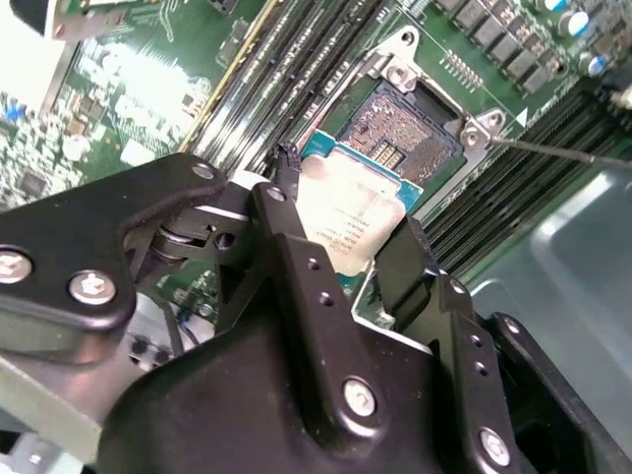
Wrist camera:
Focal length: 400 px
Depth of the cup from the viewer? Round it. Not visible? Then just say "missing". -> missing
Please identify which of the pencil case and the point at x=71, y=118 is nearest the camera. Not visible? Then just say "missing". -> missing
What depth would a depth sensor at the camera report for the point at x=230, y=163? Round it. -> about 19 centimeters
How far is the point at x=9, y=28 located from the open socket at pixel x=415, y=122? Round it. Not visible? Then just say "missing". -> about 17 centimeters
